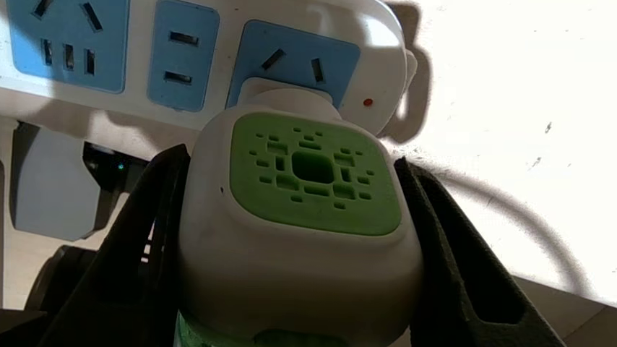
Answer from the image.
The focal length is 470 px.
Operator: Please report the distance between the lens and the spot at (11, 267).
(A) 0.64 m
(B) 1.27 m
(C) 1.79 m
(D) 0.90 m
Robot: B
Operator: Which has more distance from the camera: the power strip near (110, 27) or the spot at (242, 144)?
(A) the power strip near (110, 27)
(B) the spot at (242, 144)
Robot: A
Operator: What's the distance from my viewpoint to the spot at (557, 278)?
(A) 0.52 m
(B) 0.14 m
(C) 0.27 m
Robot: C
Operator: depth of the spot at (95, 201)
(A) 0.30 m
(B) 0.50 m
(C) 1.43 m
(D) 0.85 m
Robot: D
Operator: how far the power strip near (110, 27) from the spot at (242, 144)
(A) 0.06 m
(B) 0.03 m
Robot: A
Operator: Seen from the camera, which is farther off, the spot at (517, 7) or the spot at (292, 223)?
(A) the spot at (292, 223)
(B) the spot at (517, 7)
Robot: B
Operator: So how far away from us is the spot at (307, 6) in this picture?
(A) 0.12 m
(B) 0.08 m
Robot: A
